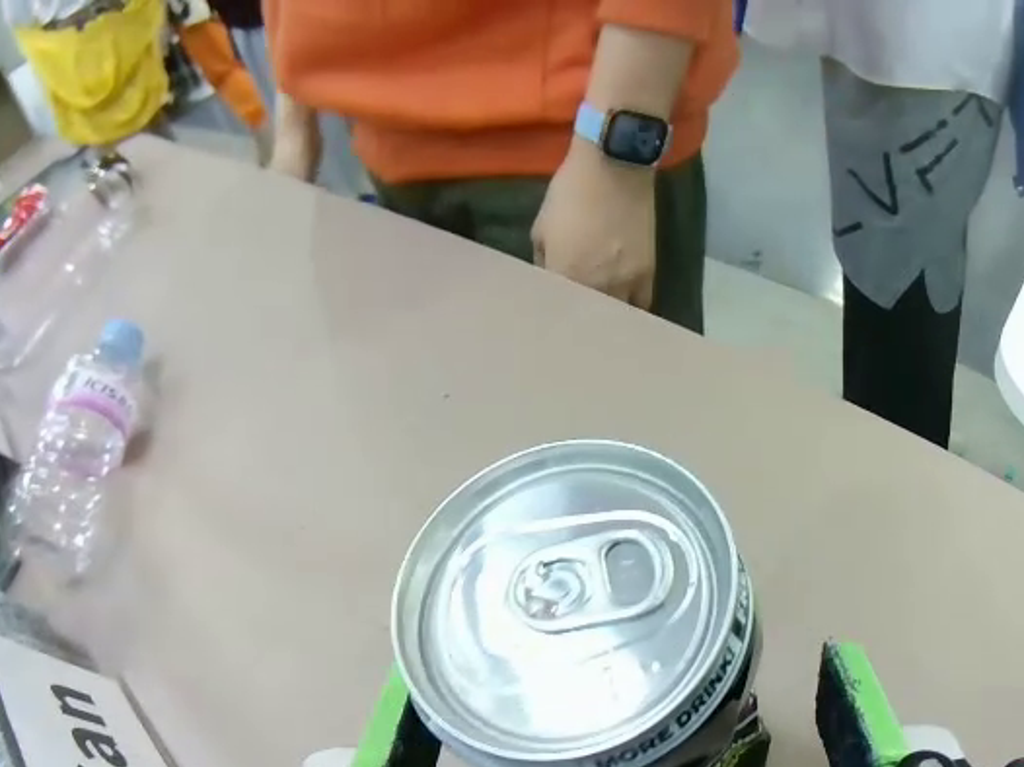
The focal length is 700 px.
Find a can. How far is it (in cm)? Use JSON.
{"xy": [575, 627], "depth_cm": 10.0}
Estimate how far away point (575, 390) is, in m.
0.316
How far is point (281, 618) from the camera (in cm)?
26.2
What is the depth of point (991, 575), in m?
0.233
